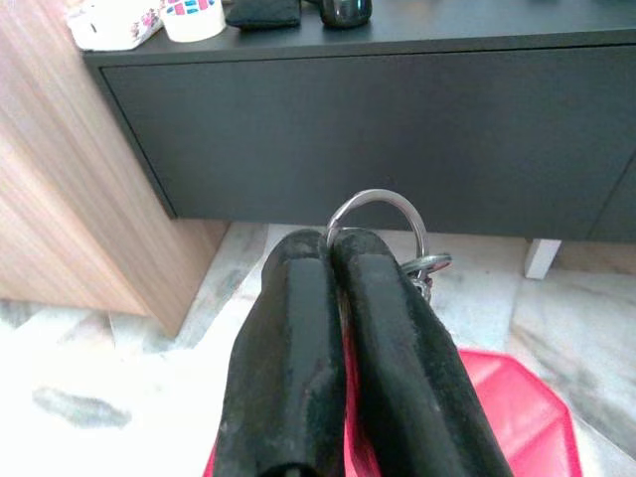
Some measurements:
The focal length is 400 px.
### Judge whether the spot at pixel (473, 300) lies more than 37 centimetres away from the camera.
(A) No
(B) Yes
B

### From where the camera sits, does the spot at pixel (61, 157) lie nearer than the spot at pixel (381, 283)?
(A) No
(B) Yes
A

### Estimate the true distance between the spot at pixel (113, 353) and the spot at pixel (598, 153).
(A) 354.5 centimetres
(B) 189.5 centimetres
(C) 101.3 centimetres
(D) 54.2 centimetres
C

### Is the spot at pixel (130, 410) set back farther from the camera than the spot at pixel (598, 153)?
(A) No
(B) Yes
B

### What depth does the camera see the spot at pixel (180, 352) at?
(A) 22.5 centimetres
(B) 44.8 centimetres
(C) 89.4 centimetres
C

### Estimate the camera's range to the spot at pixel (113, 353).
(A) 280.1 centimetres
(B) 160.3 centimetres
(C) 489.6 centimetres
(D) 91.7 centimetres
D

